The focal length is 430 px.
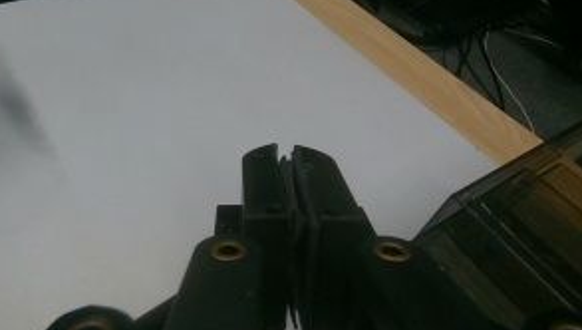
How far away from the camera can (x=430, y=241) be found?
0.243m

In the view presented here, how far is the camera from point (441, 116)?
46.3 centimetres

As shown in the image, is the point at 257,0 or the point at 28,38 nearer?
the point at 28,38

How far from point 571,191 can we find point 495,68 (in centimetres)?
152.1

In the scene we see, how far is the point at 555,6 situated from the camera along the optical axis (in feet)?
5.730

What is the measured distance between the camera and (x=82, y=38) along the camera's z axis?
16.28 inches

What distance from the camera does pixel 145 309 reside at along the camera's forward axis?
0.262 meters

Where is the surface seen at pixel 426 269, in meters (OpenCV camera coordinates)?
(0.021, 0.016, 0.071)

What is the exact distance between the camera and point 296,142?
0.378m

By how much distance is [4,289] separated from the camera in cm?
25.1

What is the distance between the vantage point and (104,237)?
28.6 cm

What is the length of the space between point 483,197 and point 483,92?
146.7cm

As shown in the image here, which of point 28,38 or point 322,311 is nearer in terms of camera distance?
point 322,311

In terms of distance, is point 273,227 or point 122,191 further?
point 122,191

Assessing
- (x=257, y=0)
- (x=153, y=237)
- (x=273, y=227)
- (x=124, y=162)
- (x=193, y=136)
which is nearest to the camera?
(x=273, y=227)

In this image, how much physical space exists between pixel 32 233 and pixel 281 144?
0.665ft

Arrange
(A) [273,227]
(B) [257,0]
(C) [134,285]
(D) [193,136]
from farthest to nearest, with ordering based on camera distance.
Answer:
(B) [257,0]
(D) [193,136]
(C) [134,285]
(A) [273,227]

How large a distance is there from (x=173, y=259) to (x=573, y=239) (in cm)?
27.4

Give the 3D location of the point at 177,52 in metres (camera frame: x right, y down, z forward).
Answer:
(-0.115, -0.114, 0.426)

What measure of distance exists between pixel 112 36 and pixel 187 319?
0.433 metres

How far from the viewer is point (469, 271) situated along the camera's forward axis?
0.231 metres

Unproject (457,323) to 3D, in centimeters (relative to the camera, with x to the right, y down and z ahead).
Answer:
(2.2, 2.1, 6.0)

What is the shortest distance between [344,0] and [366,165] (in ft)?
1.003
